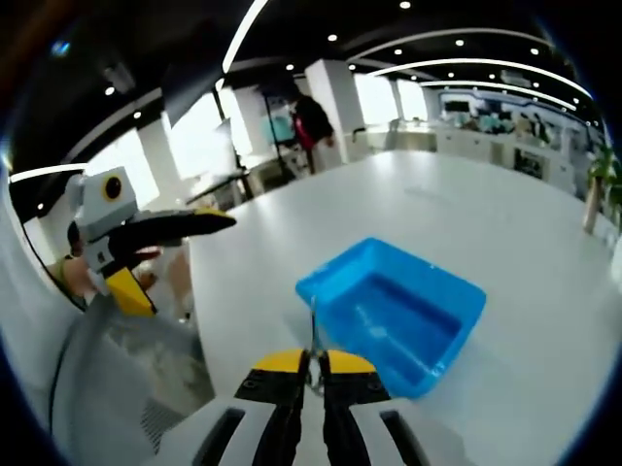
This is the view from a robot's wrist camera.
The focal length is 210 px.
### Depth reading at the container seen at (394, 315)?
Somewhere near 8.8 inches.

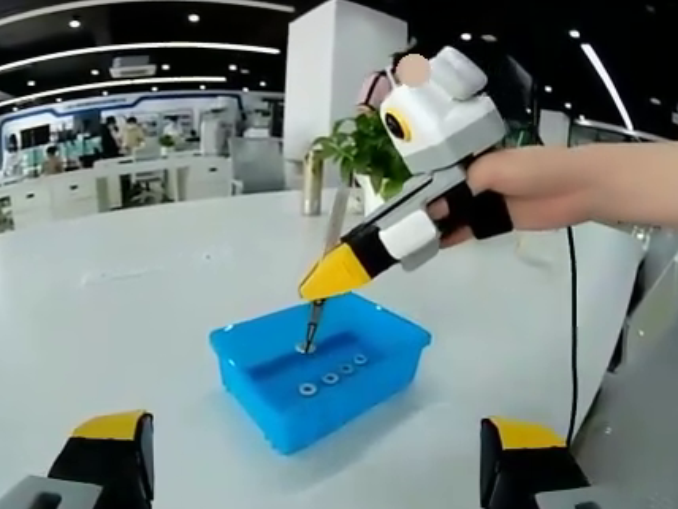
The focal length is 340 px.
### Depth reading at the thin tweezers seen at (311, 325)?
Somewhere near 9.5 inches.

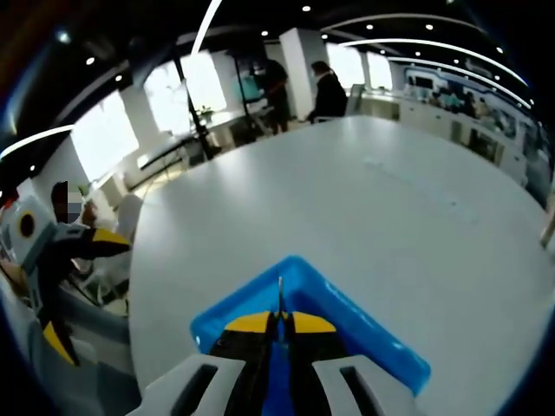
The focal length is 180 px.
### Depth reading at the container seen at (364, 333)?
Somewhere near 4.9 inches.

